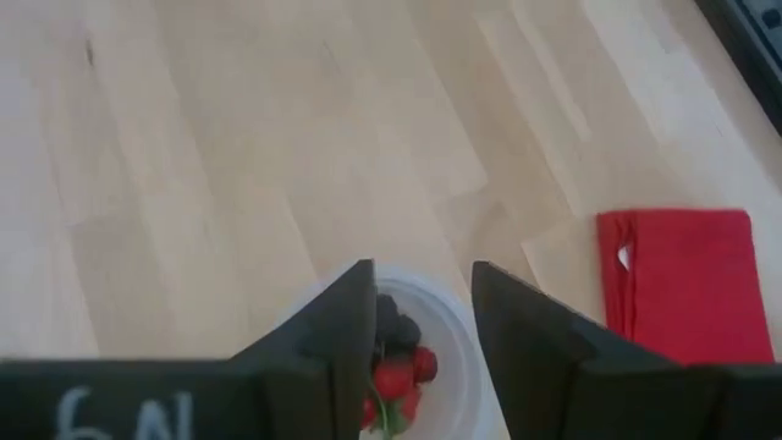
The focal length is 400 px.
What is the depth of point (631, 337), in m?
0.26
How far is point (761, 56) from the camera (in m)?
0.32
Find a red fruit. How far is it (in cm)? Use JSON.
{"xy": [424, 359], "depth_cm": 24.0}
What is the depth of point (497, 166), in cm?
29.7
